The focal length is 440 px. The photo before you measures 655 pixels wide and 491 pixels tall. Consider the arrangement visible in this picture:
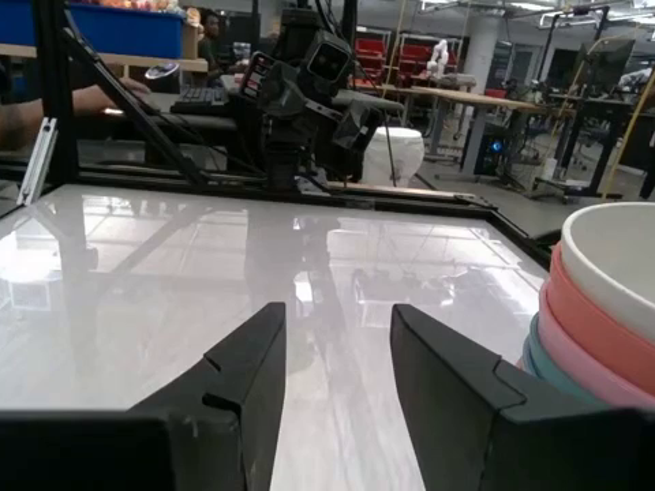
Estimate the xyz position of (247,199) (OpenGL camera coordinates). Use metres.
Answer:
(-0.142, 0.080, -0.772)

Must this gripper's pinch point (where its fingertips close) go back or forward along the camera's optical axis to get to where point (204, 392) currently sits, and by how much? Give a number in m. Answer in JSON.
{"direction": "back", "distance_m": 0.047}

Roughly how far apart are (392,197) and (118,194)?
0.507 m

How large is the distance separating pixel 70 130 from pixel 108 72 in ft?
0.371

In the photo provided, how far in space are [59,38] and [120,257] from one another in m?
0.389

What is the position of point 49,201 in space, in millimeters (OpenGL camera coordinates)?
(-417, 67, -629)

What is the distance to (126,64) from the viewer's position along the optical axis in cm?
209.1

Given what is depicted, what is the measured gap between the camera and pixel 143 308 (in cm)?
41.6

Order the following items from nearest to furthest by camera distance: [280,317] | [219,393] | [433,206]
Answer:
1. [219,393]
2. [280,317]
3. [433,206]

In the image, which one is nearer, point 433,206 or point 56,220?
point 56,220

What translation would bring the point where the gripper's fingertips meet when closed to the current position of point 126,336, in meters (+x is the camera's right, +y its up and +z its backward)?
(-0.178, -0.060, -0.261)

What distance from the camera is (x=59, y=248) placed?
50.3 centimetres

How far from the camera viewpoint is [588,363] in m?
0.184

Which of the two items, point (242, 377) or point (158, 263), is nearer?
point (242, 377)

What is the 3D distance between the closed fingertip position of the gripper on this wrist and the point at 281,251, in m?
0.483

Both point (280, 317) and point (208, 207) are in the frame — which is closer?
point (280, 317)

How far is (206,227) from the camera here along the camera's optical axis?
630 mm

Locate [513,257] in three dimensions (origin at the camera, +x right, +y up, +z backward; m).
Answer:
(0.287, -0.018, -0.708)

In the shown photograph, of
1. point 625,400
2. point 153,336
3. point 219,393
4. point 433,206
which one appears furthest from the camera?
point 433,206

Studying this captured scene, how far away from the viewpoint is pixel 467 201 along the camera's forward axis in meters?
0.913

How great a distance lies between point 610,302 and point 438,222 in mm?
639

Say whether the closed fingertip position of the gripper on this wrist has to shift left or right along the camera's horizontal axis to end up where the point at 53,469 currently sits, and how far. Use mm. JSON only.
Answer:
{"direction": "left", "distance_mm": 24}

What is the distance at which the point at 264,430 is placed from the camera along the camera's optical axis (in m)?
0.076

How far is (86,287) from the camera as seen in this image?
17.15 inches

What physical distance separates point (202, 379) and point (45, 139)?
0.752 metres

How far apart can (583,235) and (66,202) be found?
0.661 m

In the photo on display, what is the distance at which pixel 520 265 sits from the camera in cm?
67.5
